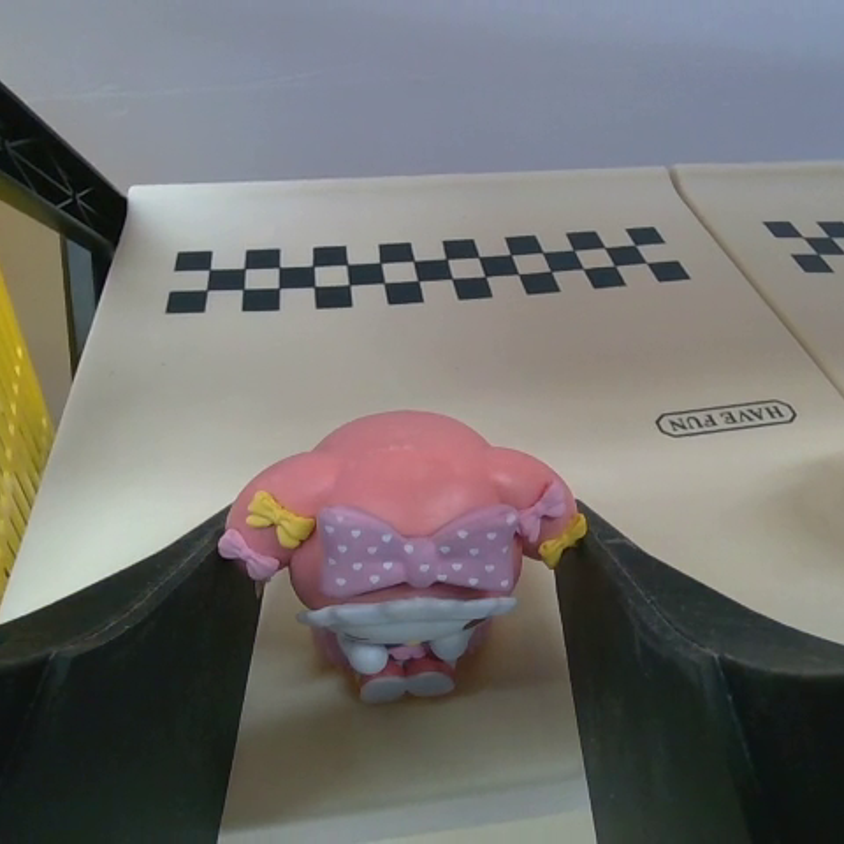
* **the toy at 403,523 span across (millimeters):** 42
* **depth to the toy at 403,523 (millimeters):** 105
